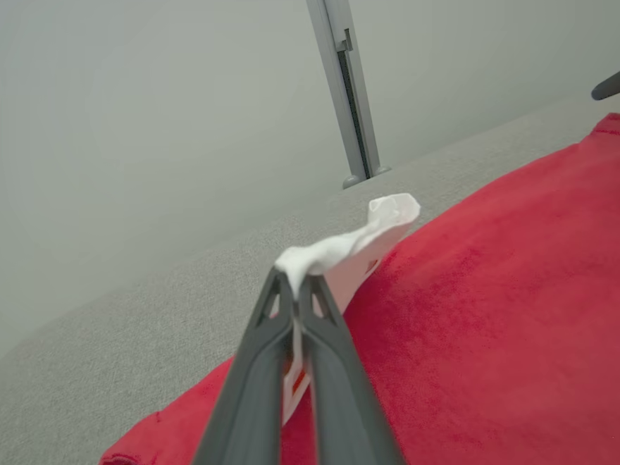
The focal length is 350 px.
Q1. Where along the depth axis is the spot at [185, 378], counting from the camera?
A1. I'd estimate 220 millimeters.

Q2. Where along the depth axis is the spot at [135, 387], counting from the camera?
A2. I'd estimate 229 millimeters.

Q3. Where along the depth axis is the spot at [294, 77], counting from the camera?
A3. I'd estimate 617 millimeters.

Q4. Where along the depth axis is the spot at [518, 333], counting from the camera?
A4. I'd estimate 166 millimeters.

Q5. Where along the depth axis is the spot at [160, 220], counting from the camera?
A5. I'd estimate 666 millimeters.

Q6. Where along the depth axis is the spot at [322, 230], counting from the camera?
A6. I'd estimate 326 millimeters.

